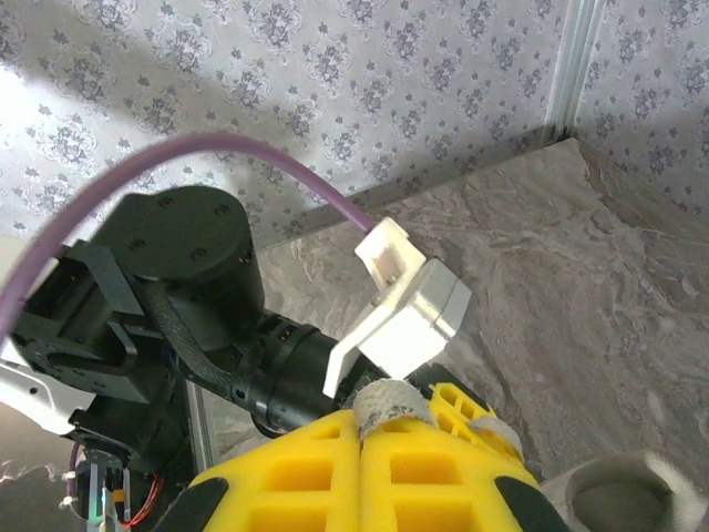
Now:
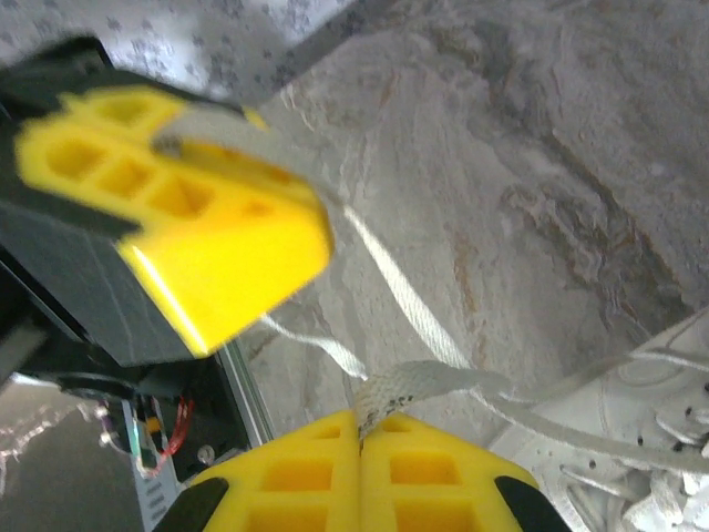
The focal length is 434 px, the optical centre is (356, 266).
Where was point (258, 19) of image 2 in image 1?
[289, 188]
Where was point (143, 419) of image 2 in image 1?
[110, 489]
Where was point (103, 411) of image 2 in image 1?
[71, 475]
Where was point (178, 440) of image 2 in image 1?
[142, 514]
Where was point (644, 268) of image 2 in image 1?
[521, 445]
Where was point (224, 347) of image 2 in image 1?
[199, 437]
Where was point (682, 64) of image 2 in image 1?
[564, 311]
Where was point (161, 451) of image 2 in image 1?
[122, 521]
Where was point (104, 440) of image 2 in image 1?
[65, 502]
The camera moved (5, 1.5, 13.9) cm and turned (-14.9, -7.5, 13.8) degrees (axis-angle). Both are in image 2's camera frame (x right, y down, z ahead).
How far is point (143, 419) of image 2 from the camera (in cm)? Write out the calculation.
Same point in image 1: (110, 489)
Lens distortion: small
Corrected for the turn = (110, 489) rotated by (14.9, 7.5, -13.8) degrees = (238, 391)
Shift in x = 238 − 143 = 95 px
Pixels from centre = 238 − 356 = -118 px
Depth = (focal length × move right − pixels from centre × move ahead) ÷ shift = (434 × 5 − (-118) × 13.9) ÷ 95 = (2170 − (-1640.2)) ÷ 95 = 3810.2 ÷ 95 = 40.1 cm
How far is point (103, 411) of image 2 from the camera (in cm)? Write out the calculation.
Same point in image 1: (71, 475)
Lens distortion: small
Corrected for the turn = (71, 475) rotated by (14.9, 7.5, -13.8) degrees = (203, 386)
Shift in x = 203 − 103 = 100 px
Pixels from centre = 203 − 356 = -153 px
Depth = (focal length × move right − pixels from centre × move ahead) ÷ shift = (434 × 5 − (-153) × 13.9) ÷ 100 = (2170 − (-2126.7)) ÷ 100 = 4296.7 ÷ 100 = 43.0 cm
